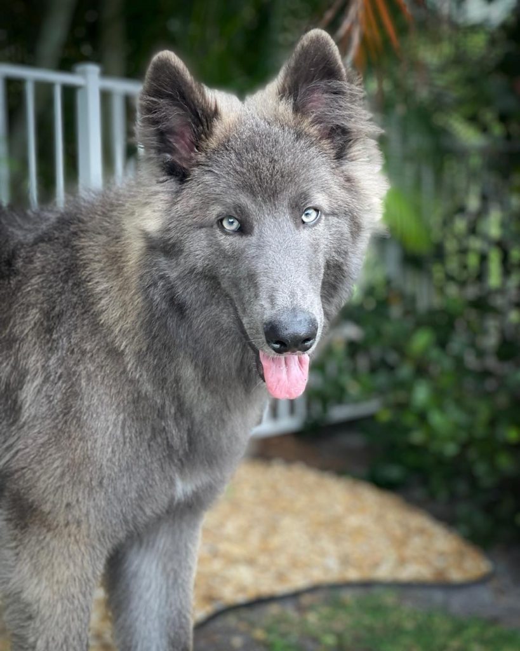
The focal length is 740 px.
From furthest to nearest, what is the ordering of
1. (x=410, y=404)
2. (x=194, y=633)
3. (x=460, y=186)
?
(x=460, y=186), (x=410, y=404), (x=194, y=633)

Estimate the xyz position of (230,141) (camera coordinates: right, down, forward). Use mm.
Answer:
(-88, -551, 2213)

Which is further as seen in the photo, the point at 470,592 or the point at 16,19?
the point at 16,19

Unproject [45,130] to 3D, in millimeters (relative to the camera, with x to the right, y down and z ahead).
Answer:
(-1793, -1626, 6164)

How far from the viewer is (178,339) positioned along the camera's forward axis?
7.45 ft

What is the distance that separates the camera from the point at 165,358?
7.50 feet

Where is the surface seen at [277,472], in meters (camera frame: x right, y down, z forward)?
(0.14, 1.18, 5.93)

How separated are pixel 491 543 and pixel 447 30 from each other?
425 cm

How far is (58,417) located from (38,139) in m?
4.52

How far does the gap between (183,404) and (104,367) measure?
27cm

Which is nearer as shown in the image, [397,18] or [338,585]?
[338,585]

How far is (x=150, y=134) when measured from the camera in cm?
218

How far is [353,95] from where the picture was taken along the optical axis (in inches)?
89.7

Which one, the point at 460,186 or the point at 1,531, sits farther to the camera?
the point at 460,186

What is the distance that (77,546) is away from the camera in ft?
7.27

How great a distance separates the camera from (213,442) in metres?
2.36

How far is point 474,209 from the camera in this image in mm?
6234

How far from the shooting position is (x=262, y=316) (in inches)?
79.0

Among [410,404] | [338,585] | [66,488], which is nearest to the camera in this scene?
[66,488]

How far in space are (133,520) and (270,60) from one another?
440cm

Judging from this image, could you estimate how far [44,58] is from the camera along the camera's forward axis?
5590 mm

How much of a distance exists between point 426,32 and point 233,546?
14.3 feet

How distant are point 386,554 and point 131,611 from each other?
8.50 feet
